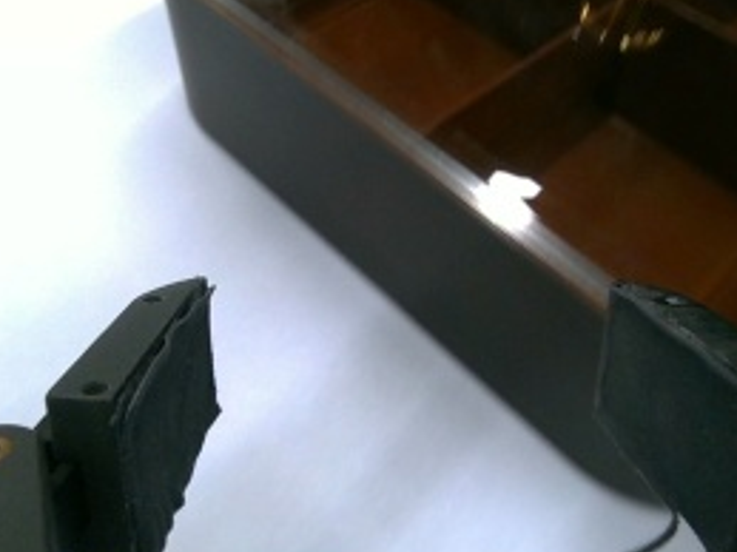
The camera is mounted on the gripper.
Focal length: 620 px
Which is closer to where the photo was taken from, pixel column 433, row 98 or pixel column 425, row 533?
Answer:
Pixel column 425, row 533.
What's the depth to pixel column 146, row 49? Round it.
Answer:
26cm.
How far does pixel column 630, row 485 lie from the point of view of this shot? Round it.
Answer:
17cm.
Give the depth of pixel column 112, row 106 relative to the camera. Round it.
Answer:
24cm.
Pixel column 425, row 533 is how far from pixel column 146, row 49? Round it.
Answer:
22cm.
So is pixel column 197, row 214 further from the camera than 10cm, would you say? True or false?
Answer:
True.
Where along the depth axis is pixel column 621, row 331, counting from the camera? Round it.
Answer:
9cm.
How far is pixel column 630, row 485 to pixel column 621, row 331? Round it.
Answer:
9cm.
